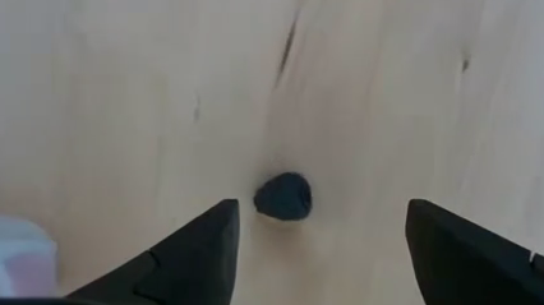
Question: how far away is the spot at pixel (86, 141) from the camera in this shot
Answer in millimeters. Number only.
Answer: 196

Question: At what distance from the camera does the spot at pixel (45, 216) appear, in millimeters? Number only.
Answer: 200

Question: i need the depth for the spot at pixel (453, 121)
Answer in millimeters. Number only.
Answer: 208

Question: dist the spot at pixel (507, 59) to the spot at pixel (86, 141), in millimeters? Number only.
Answer: 211

Question: What's the range from the camera to the spot at pixel (515, 200), in millimeters? Number only.
Answer: 216

Question: what depth is the spot at pixel (277, 303) at
Answer in millimeters. Number only.
Answer: 214

Question: Is the spot at pixel (507, 59) less than 310 millimetres from the camera?
Answer: yes

